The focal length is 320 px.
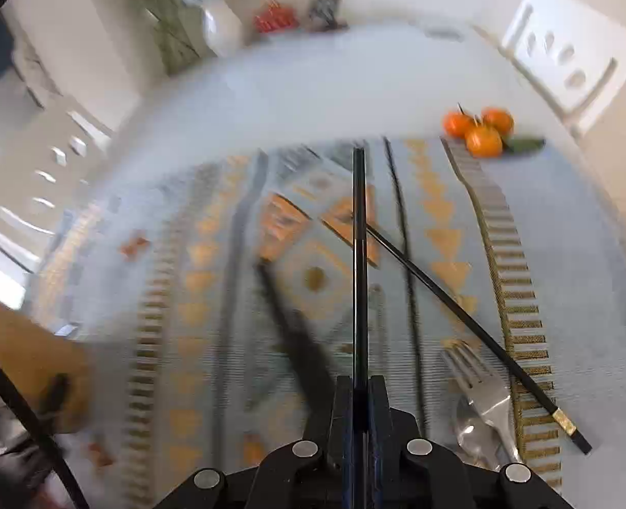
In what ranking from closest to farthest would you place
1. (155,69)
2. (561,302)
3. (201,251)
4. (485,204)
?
1. (561,302)
2. (485,204)
3. (201,251)
4. (155,69)

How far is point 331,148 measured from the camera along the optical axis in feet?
1.041

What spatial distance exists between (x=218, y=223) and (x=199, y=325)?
0.094 metres

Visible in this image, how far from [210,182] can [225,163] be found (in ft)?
0.103

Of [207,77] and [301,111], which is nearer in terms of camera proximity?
[301,111]

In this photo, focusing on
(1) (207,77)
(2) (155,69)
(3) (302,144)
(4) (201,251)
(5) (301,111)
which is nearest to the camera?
(4) (201,251)

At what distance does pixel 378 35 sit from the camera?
53.6 cm

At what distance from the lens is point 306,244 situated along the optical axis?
0.238m

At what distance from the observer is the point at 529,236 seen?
0.199 metres

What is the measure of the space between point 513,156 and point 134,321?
0.386 metres

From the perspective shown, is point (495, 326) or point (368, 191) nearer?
point (495, 326)

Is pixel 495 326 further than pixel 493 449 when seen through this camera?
Yes

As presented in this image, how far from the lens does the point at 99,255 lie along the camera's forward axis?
0.304m

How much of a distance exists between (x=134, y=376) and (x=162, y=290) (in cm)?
7.5

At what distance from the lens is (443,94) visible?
1.169 feet

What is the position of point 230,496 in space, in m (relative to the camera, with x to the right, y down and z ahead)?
(-0.022, 0.056, 0.058)

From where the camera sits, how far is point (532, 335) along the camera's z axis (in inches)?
6.36

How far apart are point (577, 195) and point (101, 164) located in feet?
2.276

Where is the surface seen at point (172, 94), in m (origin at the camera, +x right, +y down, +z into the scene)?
(-0.304, -0.349, 0.566)

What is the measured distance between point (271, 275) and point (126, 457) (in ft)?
0.614

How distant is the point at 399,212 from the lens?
0.763 feet

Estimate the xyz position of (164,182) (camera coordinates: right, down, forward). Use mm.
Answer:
(-187, -96, 360)

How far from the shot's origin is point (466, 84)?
1.212 feet
